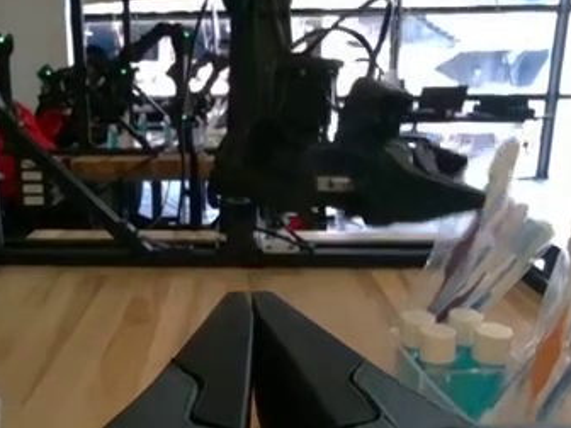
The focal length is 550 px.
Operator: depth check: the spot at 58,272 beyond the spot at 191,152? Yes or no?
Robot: no
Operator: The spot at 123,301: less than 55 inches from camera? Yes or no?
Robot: yes
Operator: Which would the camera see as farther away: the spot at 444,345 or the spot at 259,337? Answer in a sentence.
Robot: Of the spot at 444,345 and the spot at 259,337, the one farther from the camera is the spot at 444,345.
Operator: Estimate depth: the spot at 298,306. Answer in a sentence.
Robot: The camera is separated from the spot at 298,306 by 25.3 inches.
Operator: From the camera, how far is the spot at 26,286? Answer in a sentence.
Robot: The spot at 26,286 is at a depth of 26.1 inches.
